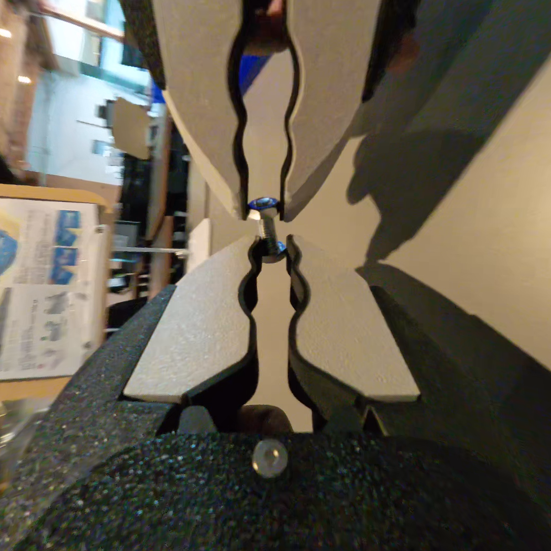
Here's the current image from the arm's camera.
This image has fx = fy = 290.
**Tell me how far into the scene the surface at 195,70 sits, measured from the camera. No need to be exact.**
0.09 m

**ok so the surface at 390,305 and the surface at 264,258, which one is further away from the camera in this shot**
the surface at 264,258

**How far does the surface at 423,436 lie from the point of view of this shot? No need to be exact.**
0.06 m

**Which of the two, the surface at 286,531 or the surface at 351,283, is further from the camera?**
the surface at 351,283

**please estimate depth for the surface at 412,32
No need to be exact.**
0.14 m

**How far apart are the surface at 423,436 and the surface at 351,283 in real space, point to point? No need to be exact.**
0.05 m

